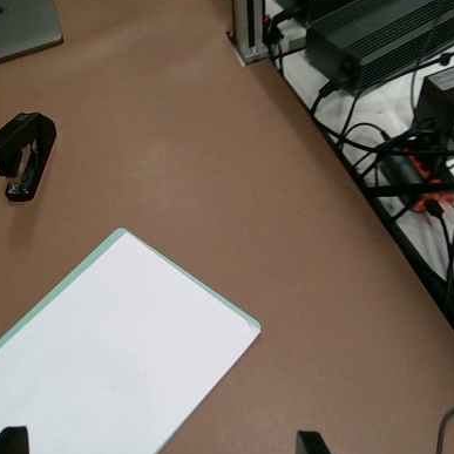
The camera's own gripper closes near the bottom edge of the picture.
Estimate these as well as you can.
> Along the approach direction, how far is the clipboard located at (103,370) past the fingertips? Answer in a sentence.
For the fingertips to be even with the clipboard located at (103,370), the arm must advance 30.2 centimeters.
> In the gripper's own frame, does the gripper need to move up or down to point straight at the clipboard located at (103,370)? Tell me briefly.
It's down in the gripper's frame.
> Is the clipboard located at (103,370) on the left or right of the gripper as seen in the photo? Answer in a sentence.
In the photo, the clipboard located at (103,370) is found to the left of the gripper.
